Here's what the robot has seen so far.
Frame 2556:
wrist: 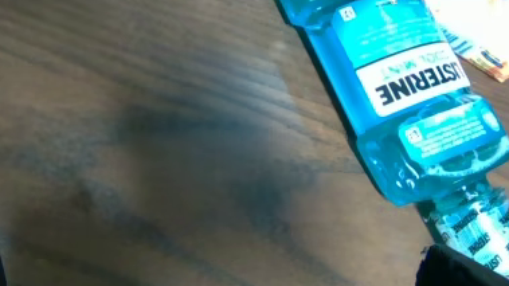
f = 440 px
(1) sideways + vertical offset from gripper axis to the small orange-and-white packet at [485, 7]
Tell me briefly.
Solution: 6.0 inches to the right and 0.8 inches up.
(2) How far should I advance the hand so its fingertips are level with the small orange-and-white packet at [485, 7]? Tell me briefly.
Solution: It's 6.7 inches.
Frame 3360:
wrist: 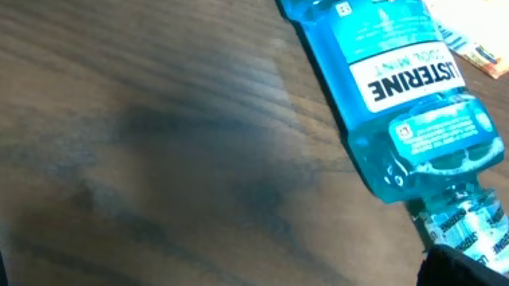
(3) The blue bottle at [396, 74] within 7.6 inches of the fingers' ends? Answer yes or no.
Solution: Yes.
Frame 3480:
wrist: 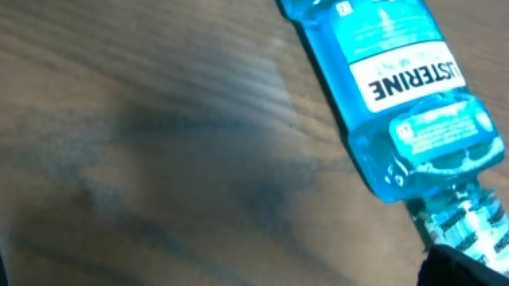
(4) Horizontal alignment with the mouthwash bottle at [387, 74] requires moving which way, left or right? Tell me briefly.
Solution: Confirmed: right.
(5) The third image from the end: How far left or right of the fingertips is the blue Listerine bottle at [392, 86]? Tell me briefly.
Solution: Something like 3.3 inches to the right.
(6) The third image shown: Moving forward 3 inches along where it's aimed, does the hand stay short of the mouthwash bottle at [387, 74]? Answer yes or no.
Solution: Yes.
